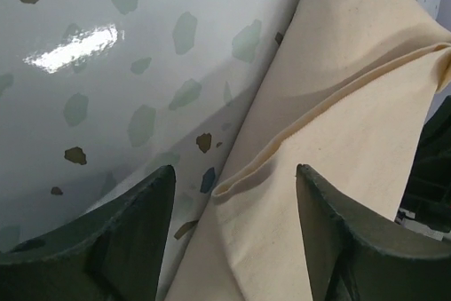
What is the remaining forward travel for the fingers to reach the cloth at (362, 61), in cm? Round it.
7 centimeters
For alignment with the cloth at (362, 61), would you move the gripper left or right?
right
